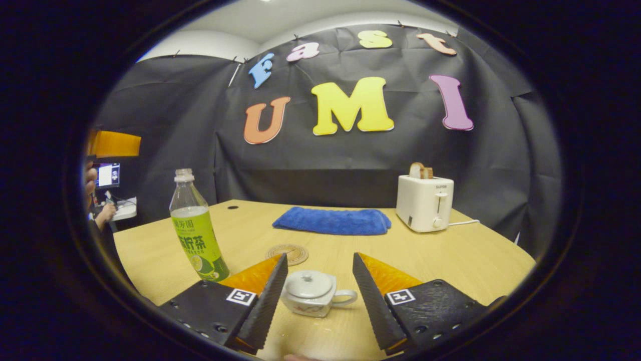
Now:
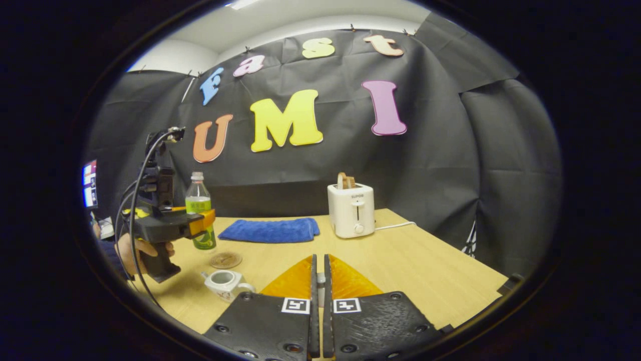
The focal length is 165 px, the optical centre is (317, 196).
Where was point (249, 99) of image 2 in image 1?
[308, 83]
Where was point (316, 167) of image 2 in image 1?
[386, 156]
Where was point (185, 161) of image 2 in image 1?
[234, 143]
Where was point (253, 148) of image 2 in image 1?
[315, 131]
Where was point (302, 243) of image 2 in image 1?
[375, 237]
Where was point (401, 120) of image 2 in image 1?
[468, 116]
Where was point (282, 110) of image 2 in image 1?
[348, 94]
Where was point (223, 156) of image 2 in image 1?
[279, 138]
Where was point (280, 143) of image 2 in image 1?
[347, 128]
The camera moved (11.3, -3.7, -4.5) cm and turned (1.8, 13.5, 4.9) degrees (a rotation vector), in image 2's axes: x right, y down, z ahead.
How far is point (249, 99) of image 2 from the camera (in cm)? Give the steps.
Same point in image 1: (308, 83)
Lens distortion: too large to triangulate
Depth ≈ 69.2 cm
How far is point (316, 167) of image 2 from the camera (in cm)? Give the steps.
Same point in image 1: (386, 156)
Lens distortion: too large to triangulate
Depth ≈ 68.7 cm
